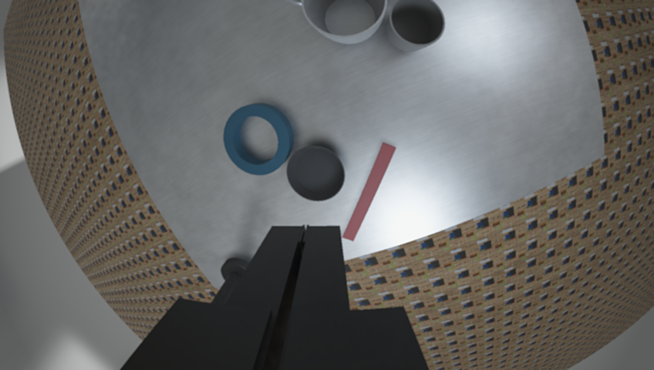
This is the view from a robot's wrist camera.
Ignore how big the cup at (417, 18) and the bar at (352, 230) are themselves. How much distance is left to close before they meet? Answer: 136 mm
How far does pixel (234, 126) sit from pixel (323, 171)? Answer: 155 mm
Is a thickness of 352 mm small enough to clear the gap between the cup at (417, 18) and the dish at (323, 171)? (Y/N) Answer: N
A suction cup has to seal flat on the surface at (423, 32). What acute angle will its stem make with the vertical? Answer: 0°
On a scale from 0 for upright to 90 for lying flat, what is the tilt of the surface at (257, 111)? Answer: 90°
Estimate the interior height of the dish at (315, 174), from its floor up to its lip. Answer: 17 mm
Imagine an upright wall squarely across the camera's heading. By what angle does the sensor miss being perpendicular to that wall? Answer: 25°
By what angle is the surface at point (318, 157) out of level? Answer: 0°
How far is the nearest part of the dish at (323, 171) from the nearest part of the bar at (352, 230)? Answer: 37 mm
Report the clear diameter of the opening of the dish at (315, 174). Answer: 85 mm
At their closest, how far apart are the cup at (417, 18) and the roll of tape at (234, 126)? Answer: 187 mm
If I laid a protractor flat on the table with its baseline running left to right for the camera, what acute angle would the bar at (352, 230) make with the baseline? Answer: 72°
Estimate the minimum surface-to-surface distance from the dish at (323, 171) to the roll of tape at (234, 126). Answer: 5 mm
